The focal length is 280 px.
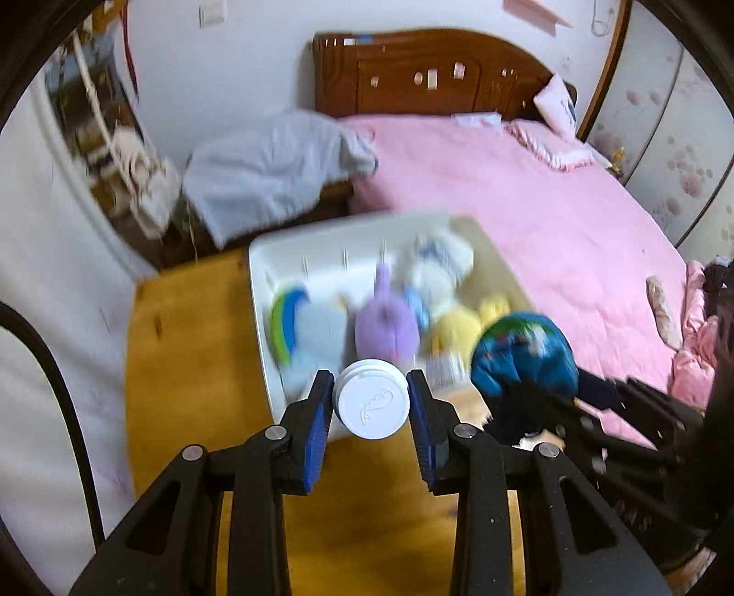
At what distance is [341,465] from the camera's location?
0.920 feet

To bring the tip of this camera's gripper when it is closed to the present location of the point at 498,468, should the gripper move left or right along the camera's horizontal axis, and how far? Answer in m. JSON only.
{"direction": "right", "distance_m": 0.034}

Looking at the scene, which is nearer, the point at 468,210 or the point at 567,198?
the point at 468,210

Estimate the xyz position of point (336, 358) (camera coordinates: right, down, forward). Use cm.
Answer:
(-3.4, 5.5, 29.9)

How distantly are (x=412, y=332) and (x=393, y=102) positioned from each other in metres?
1.055

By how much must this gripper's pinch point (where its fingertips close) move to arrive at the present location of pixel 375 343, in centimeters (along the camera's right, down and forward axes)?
(0.8, 0.0, 13.6)

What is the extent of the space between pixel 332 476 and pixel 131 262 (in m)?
0.770

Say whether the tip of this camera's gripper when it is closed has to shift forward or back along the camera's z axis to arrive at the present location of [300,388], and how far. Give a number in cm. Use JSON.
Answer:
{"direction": "forward", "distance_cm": 15.5}

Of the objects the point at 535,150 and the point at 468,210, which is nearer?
the point at 468,210

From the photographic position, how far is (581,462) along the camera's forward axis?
0.075 meters

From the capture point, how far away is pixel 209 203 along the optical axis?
60.5 cm

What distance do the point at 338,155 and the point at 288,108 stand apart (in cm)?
42.2

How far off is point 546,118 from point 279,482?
5.916 ft

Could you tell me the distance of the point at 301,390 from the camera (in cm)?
28.4

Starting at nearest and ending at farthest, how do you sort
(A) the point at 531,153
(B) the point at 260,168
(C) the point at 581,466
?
1. (C) the point at 581,466
2. (B) the point at 260,168
3. (A) the point at 531,153

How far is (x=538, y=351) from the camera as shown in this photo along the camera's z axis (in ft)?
0.409

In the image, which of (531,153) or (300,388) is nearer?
(300,388)

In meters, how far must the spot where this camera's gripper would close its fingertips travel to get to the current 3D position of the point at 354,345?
0.174

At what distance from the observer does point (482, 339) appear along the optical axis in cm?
14.3

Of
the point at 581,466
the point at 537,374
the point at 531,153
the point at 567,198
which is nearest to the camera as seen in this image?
the point at 581,466

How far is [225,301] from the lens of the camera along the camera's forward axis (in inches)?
14.85

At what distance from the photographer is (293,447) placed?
7.4 cm

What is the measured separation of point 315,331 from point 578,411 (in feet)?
0.819

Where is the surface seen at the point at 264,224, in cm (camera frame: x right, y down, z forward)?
(-28.8, -23.0, 72.8)

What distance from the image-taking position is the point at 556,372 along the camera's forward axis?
125 mm

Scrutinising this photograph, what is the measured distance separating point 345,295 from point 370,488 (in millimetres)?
252

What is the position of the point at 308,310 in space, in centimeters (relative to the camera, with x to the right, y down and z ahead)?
(-6.3, 0.3, 30.0)
